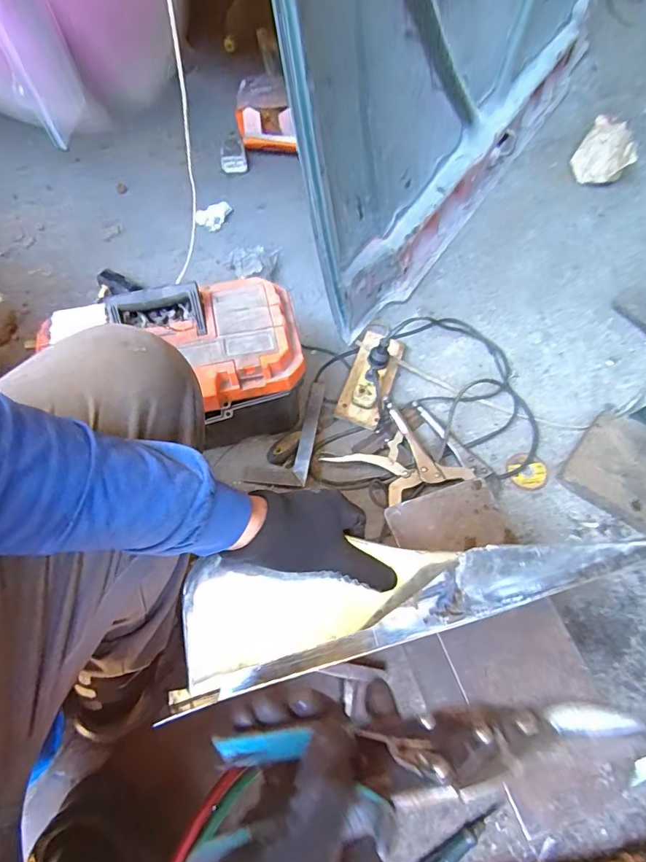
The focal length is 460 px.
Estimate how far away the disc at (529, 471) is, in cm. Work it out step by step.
Endpoints: (505, 471), (548, 471)
Actual size ≈ 7.4 cm
Size in pixels = 548 − 505 = 43 px
Distance = focal length × actual size / size in pixels = 460 × 7.4 / 43 = 79.2 cm
